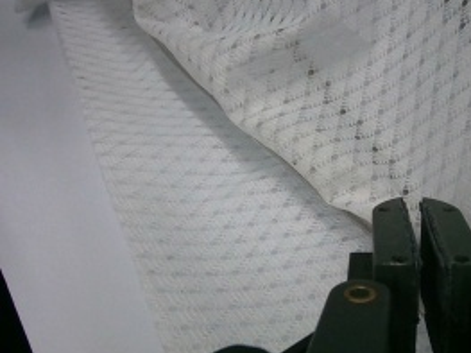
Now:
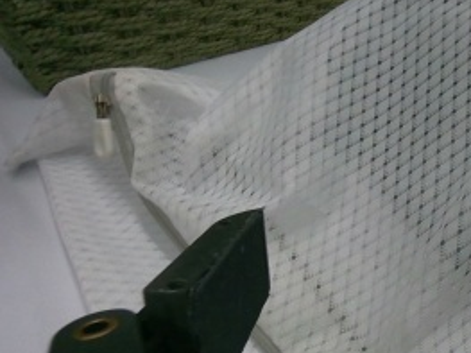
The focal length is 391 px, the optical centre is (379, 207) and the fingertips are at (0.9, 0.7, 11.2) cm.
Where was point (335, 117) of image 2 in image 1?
out of view
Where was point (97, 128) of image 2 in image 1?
out of view
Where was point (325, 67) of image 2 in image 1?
out of view
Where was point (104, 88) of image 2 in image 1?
out of view
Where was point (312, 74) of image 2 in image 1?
out of view
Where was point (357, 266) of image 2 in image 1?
[409, 113]
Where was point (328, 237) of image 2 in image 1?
[372, 76]
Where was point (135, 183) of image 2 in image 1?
[139, 20]
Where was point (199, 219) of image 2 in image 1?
[214, 59]
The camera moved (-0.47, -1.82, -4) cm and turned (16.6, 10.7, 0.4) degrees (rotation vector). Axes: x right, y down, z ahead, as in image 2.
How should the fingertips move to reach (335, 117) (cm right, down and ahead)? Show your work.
In image 1: out of view, so can't triangulate
Depth ≈ 18.0 cm
Right of the camera = (x - centre x) * depth / focal length = (335 - 379) * 18.0 / 391 = -2.0 cm
Down from the camera = (y - centre y) * depth / focal length = (117 - 207) * 18.0 / 391 = -4.1 cm
From the fingertips = (right, down, depth) - fingertips = (-2.0, -4.1, 18.0) - (0.9, 0.7, 11.2) = (-2.9, -4.8, 6.8) cm
Between the fingers? no
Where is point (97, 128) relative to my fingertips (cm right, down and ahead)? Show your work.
In image 1: out of view, so can't triangulate
Depth ≈ 18.3 cm
Right of the camera = (x - centre x) * depth / focal length = (97 - 379) * 18.3 / 391 = -13.2 cm
Down from the camera = (y - centre y) * depth / focal length = (128 - 207) * 18.3 / 391 = -3.7 cm
From the fingertips = (right, down, depth) - fingertips = (-13.2, -3.7, 18.3) - (0.9, 0.7, 11.2) = (-14.1, -4.4, 7.1) cm
Between the fingers? no
